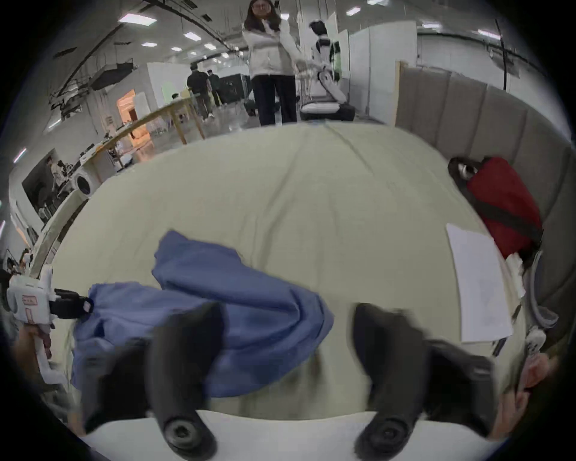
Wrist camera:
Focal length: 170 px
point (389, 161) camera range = 0.39 m
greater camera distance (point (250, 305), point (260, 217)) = point (260, 217)
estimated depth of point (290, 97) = 1.19 m
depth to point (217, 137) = 0.70 m
